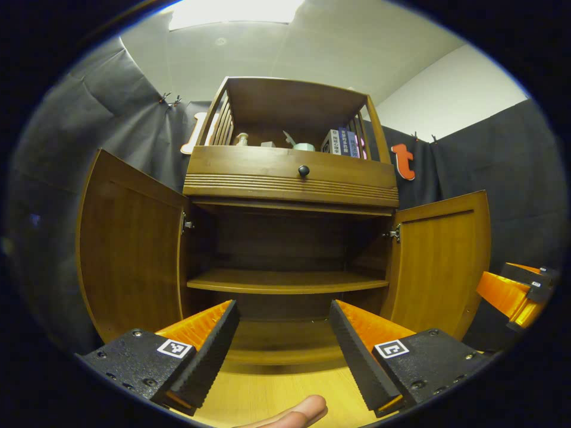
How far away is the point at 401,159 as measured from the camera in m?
0.966

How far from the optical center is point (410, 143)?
1013 millimetres

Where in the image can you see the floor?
(274,397)

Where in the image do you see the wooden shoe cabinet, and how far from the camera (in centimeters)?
[286, 178], 42.8 centimeters

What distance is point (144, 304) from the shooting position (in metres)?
0.218

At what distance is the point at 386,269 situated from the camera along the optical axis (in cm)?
47.2

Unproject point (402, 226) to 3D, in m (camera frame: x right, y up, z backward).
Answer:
(0.303, -0.036, -0.424)

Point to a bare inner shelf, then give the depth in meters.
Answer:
(286, 280), 0.519 meters

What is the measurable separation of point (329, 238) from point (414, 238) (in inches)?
16.54

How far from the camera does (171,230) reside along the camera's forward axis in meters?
0.341

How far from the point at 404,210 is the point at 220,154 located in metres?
0.489

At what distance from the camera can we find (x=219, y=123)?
23.67 inches

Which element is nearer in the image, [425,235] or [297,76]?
[425,235]

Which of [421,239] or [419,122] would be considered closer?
[421,239]

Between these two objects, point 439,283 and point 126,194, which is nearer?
point 126,194

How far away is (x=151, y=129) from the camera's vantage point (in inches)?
27.55

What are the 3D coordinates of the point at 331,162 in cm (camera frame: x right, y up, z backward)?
(11.5, 14.8, -45.5)

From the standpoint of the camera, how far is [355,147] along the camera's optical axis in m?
0.702

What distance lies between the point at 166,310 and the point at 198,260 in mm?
231

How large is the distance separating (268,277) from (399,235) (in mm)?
412
